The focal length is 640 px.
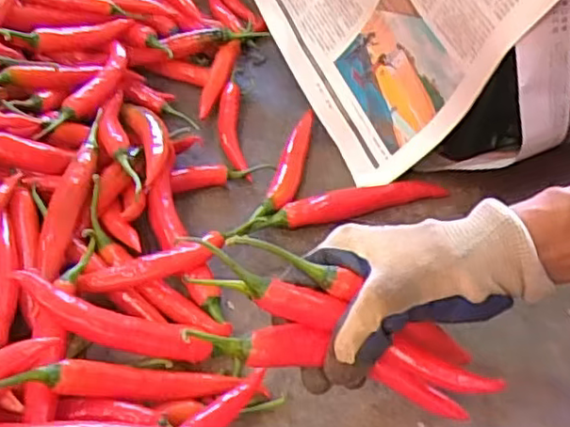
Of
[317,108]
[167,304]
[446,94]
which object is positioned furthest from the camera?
[317,108]

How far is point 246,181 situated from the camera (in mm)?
532

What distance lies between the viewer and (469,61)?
45.8 cm

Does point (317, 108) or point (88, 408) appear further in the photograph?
point (317, 108)

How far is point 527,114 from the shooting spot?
436 millimetres

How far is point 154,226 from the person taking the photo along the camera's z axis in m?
0.469

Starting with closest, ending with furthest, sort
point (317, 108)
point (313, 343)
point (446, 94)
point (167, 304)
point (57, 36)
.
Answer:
point (313, 343)
point (167, 304)
point (446, 94)
point (57, 36)
point (317, 108)

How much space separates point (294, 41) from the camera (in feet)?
2.003

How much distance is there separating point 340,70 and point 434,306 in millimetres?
301

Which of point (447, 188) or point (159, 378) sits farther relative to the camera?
point (447, 188)

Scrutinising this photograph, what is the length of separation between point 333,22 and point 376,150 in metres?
0.131

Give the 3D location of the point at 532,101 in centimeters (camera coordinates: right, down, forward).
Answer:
(16.6, -7.6, 43.2)

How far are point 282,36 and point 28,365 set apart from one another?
16.19 inches

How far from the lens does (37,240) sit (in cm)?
42.6

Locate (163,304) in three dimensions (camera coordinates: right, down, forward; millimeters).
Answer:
(-81, 61, 431)

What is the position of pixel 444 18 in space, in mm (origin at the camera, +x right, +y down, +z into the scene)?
(117, -143, 469)

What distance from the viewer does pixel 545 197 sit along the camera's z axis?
1.089 ft

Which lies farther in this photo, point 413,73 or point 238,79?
point 238,79

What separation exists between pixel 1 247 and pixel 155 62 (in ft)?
0.887

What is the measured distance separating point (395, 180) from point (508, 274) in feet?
0.687

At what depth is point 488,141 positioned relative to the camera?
1.916 feet

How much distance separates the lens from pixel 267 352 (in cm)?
33.2

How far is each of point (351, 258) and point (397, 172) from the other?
0.190m
